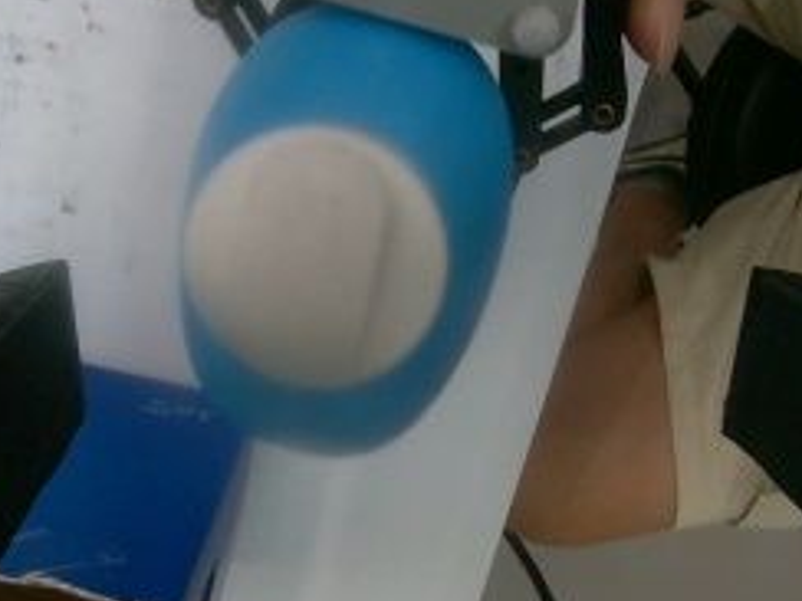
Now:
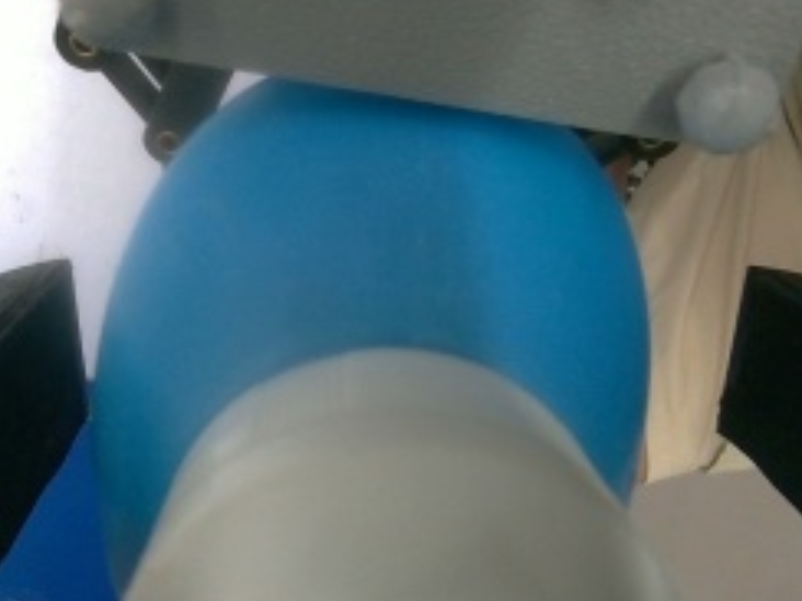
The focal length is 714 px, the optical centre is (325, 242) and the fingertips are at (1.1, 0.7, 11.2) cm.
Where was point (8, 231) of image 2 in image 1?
[104, 238]
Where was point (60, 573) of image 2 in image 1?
[132, 541]
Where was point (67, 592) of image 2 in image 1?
[146, 550]
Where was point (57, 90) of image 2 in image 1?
[160, 114]
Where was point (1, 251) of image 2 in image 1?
[96, 255]
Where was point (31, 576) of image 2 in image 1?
[107, 540]
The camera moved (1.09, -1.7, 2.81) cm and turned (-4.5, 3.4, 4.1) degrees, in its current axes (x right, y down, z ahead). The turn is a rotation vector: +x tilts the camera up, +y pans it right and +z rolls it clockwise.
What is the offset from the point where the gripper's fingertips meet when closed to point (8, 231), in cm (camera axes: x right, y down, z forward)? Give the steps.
Match in image 1: (104, 238)
Lens distortion: small
With the camera's turn undone = (104, 238) rotated by (4.5, -3.4, -4.1) degrees = (54, 199)
Disparity in x = 54 - 8 = 46 px
Pixels from centre = 54 - 325 = -271 px
Depth = (focal length · move right - pixels from centre · move ahead) / disparity = (714 · 1.09 - (-271) · 2.81) / 46 = (778.26 - (-761.51)) / 46 = 1539.77 / 46 = 33.5 cm
Right of the camera = (x - centre x) · depth / focal length = (8 - 325) · 33.5 / 714 = -14.9 cm
Down from the camera = (y - centre y) · depth / focal length = (231 - 242) · 33.5 / 714 = -0.5 cm
Offset = (right, down, depth) - fingertips = (-14.9, -0.5, 33.5) - (1.1, 0.7, 11.2) = (-16.0, -1.2, 22.3) cm
Is that point where the fingertips would close? no
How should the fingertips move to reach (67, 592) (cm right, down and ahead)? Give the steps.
Match in image 1: (146, 550)
Lens distortion: small
With the camera's turn undone = (146, 550) rotated by (4.5, -3.4, -4.1) degrees = (127, 503)
Disparity in y = 503 - 592 = -89 px
Pixels from centre = 503 - 242 = 261 px
Depth = (focal length · move down - pixels from centre · move ahead) / disparity = (714 · (-1.7) - 261 · 2.81) / (-89) = (-1213.8 - 733.41) / (-89) = -1947.21 / (-89) = 21.9 cm
Right of the camera ≈ -8.0 cm
Down from the camera ≈ 10.8 cm
Offset = (right, down, depth) - fingertips = (-8.0, 10.8, 21.9) - (1.1, 0.7, 11.2) = (-9.1, 10.1, 10.7) cm
Is that point where the fingertips would close? no
